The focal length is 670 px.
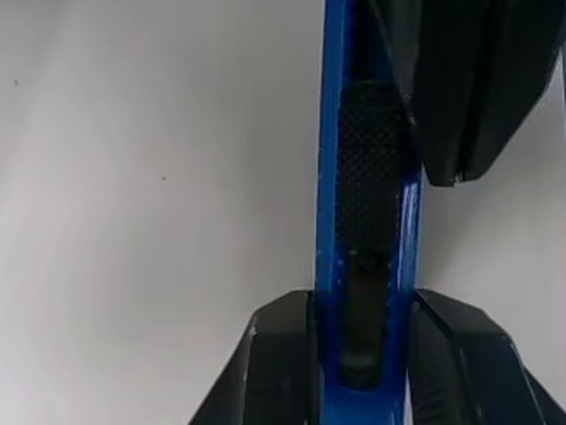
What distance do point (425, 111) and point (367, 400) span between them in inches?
1.77

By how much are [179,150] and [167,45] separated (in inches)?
0.68

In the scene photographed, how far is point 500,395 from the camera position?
0.067 meters

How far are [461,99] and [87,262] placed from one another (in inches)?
2.83

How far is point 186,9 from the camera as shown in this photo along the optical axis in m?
0.113

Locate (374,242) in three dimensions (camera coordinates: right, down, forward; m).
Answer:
(0.012, 0.004, 0.090)

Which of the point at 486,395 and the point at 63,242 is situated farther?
the point at 63,242

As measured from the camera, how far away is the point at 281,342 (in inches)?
3.03

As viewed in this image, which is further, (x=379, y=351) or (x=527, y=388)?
(x=379, y=351)

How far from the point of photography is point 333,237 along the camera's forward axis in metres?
0.092

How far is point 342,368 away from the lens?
95mm

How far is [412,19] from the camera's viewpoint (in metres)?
0.067

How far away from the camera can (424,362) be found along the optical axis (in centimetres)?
8.6

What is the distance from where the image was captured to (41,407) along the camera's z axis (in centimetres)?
11.7

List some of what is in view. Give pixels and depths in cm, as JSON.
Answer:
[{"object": "cutter", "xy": [354, 254], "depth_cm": 9.1}]

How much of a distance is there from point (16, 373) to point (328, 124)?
0.072 metres

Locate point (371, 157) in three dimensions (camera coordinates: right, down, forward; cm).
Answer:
(1.2, -0.7, 8.8)
